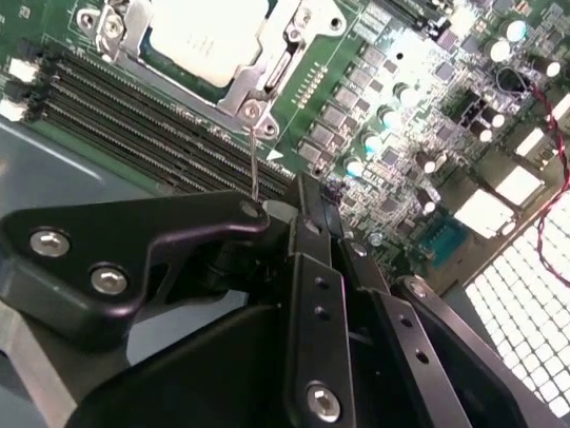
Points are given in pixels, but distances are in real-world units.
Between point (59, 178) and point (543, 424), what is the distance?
21.3cm

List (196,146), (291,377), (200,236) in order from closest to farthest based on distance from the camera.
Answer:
1. (291,377)
2. (200,236)
3. (196,146)

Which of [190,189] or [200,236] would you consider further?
[190,189]

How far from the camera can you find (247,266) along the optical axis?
0.110 m

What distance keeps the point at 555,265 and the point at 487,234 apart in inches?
1.42

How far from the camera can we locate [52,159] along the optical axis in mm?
204

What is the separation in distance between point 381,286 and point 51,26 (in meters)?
0.182

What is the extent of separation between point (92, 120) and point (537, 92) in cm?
20.1

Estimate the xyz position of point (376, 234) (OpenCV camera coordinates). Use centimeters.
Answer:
(5.1, 1.1, 23.1)

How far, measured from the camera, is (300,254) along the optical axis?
100 millimetres

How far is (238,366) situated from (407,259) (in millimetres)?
181

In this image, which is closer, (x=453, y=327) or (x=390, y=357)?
(x=390, y=357)

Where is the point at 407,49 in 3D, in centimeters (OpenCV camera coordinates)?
(5.4, -7.3, 18.7)

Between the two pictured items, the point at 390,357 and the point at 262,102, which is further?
the point at 262,102

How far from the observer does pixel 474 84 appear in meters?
0.193

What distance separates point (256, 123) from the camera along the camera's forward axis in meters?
0.199

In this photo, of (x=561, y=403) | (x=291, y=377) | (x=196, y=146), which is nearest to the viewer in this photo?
(x=291, y=377)

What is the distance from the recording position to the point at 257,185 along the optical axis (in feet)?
0.703

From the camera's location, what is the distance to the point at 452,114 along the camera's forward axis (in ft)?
0.655

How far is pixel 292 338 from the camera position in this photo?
0.238 feet

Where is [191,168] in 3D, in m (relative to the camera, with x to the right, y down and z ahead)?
(-0.048, -0.023, 0.214)

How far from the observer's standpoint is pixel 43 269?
0.064 meters

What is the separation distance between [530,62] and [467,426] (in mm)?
176
